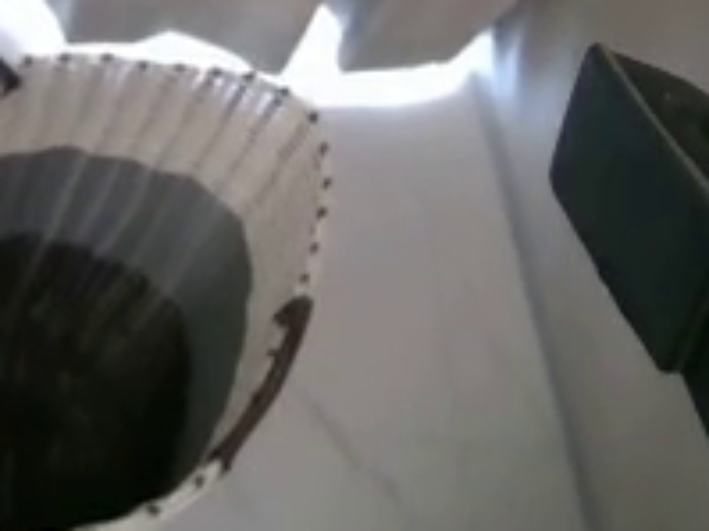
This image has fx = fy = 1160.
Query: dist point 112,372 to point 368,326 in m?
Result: 0.35 metres.
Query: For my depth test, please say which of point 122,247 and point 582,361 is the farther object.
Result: Point 582,361.
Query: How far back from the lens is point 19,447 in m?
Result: 1.14 metres.
